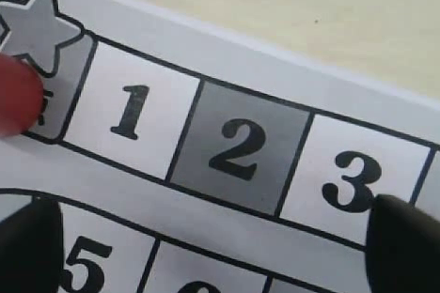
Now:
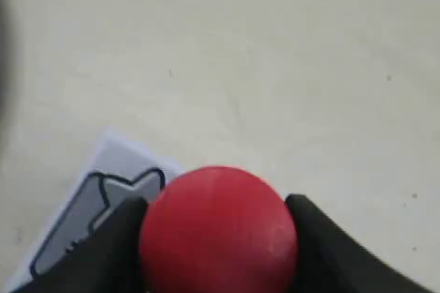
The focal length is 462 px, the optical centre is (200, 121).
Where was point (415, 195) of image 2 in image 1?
out of view
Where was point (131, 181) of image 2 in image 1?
[22, 0]
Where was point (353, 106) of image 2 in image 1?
out of view
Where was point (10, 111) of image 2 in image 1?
out of view
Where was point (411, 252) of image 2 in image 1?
[311, 18]
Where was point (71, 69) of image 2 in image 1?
out of view
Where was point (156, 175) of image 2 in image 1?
out of view
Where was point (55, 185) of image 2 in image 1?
out of view
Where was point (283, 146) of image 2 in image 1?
out of view
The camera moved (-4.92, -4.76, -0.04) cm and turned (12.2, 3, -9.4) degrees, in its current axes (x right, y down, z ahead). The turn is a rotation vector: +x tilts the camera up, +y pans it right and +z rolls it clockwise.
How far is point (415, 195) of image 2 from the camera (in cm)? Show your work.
In image 1: out of view, so can't triangulate
Depth by eye ≈ 19.8 cm
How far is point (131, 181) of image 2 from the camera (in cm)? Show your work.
In image 1: (22, 0)
Lens distortion: small
Corrected for the turn = (22, 0) rotated by (-12.2, -3, 9.4) degrees = (15, 71)
Shift in x = 15 - 131 = -116 px
Pixels from centre = 15 - 200 = -185 px
Depth = (focal length × move right - pixels from centre × move ahead) / shift = (462 × (-4.92) - (-185) × (-0.04)) / (-116) = (-2273.04 - 7.4) / (-116) = -2280.44 / (-116) = 19.7 cm
